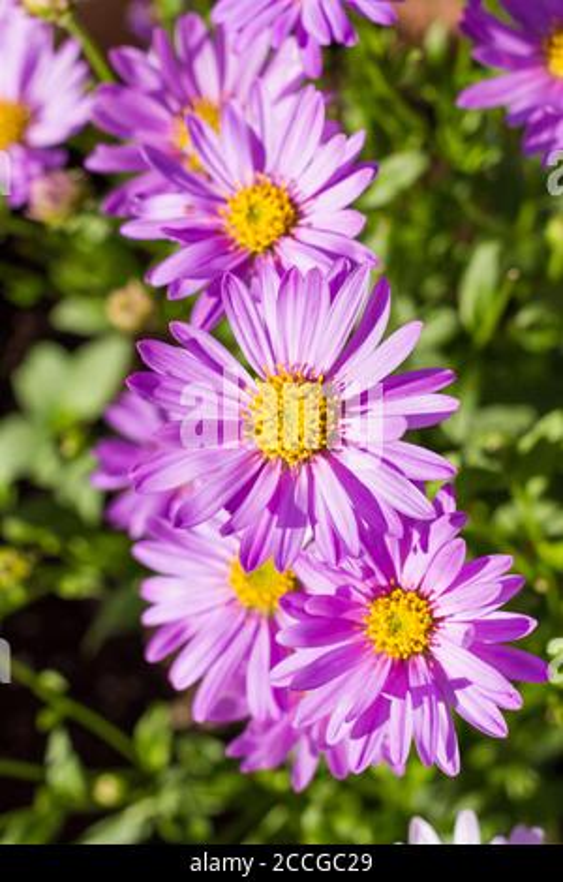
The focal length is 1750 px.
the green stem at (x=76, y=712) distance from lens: 310 millimeters.
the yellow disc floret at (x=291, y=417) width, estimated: 12 millimeters.
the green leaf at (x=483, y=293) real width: 8 millimeters.
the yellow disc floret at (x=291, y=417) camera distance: 240 millimeters.
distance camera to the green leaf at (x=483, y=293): 302 millimeters.
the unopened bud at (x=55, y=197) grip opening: 9 millimeters.
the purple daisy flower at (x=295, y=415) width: 43 millimeters.
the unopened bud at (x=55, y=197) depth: 308 millimeters.
